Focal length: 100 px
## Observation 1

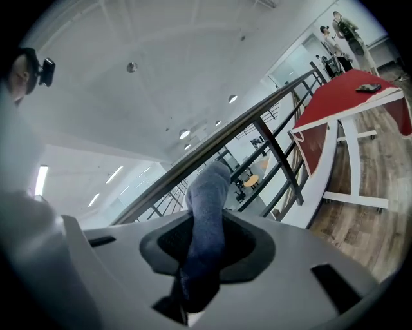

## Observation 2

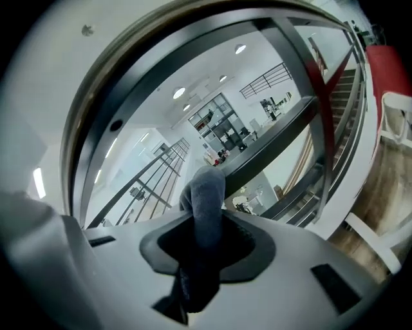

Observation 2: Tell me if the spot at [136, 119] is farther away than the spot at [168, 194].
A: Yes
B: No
A
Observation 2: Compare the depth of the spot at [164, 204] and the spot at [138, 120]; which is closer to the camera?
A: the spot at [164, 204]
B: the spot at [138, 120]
A
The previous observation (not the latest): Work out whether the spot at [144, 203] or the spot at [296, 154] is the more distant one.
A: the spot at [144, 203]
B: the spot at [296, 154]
B
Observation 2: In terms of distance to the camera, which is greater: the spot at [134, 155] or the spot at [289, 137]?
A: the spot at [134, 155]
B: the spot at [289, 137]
A
